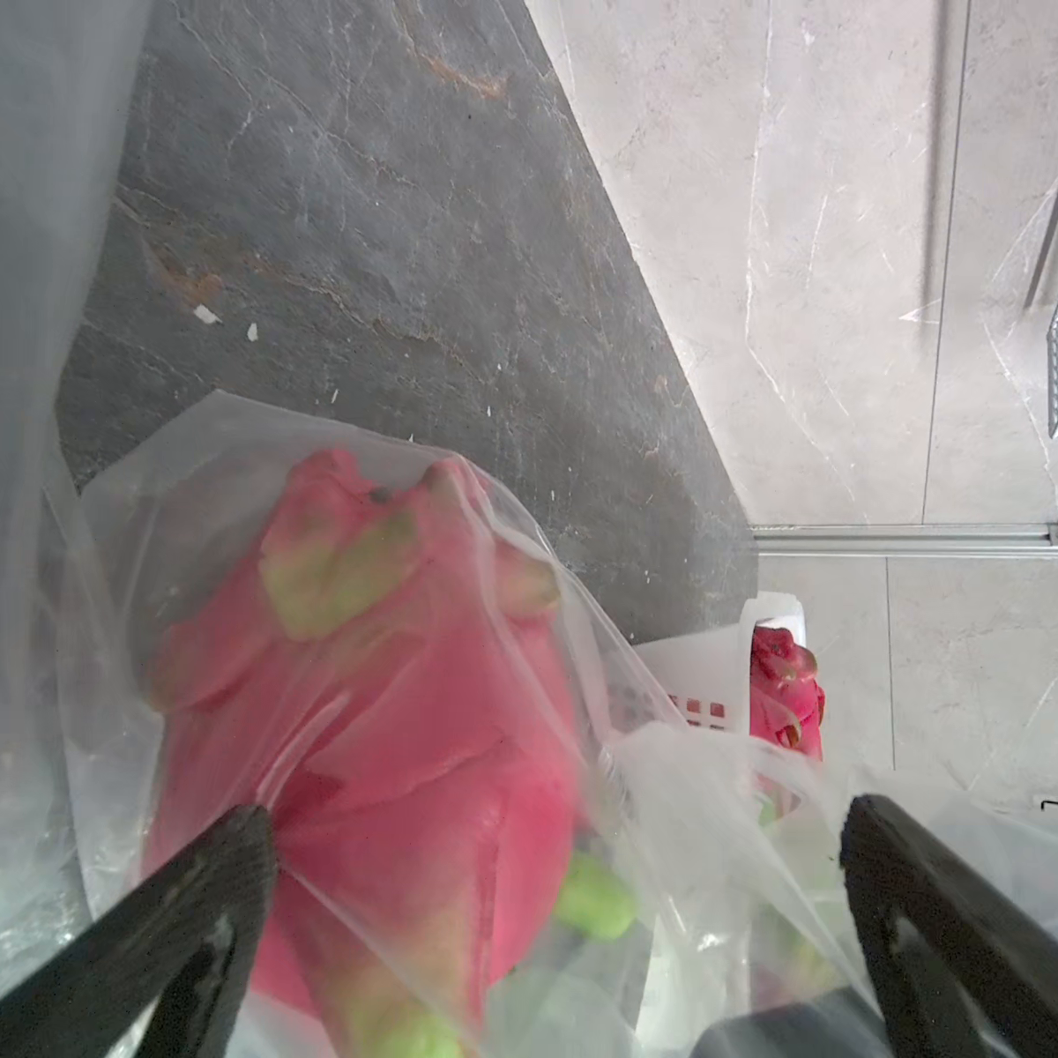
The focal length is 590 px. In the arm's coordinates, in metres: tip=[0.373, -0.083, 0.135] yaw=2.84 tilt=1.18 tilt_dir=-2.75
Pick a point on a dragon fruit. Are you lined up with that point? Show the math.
Dragon fruit: pixel (786, 699)
Spot straight below the gripper: (145, 757)
Gap right in the image ≈ 0.331 m
Gap up in the image ≈ -0.021 m (measured parallel to the ground, though from here the point appears above the landing spot)
Image right, in the arm's axes = (cos(yaw), sin(yaw)) = (cos(2.84), sin(2.84)) = (-0.955, 0.297)
Image up, in the arm's axes = (-sin(yaw), cos(yaw)) = (-0.297, -0.955)
Move = gap right × image right + gap up × image up = 0.331 × (-0.955, 0.297) + (-0.021) × (-0.297, -0.955) = (-0.310, 0.118) m
Target = tip + move = (0.373, -0.083) + (-0.310, 0.118) = (0.063, 0.035) m
Distance to move = √((-0.310)² + 0.118²) = 0.332 m
Lined up (within 0.02 m)? 0.332 ≥ 0.02, so no
